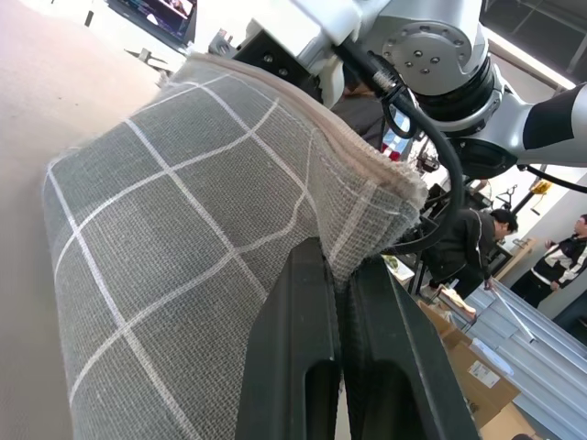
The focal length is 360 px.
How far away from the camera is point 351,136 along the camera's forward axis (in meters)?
0.081

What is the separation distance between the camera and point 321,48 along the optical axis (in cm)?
15.4

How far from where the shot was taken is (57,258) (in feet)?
0.412

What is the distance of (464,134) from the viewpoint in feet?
1.001

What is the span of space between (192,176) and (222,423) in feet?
0.258

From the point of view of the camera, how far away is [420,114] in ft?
0.479

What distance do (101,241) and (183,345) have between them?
4.9 centimetres

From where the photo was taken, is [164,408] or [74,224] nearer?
[164,408]

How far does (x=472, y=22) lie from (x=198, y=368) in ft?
0.781

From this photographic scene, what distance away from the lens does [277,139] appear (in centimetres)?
12.9

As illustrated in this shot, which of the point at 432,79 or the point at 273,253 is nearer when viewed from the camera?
the point at 273,253

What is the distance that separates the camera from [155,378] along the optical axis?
0.289 ft

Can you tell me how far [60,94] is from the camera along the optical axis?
0.280 metres

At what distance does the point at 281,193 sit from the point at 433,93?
0.192 meters

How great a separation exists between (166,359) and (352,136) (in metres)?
0.071

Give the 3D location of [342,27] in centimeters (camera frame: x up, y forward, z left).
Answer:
(7.9, 14.5, -2.0)

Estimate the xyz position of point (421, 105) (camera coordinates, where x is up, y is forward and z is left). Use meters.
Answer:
(0.092, 0.284, -0.100)

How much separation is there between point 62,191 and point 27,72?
0.207 m

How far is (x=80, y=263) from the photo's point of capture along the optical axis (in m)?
0.115

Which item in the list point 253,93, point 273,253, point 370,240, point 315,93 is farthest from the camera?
point 315,93

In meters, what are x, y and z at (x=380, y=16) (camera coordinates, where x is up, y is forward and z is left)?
(0.116, 0.201, -0.048)

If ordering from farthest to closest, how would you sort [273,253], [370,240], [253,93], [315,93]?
[315,93] > [253,93] > [273,253] > [370,240]
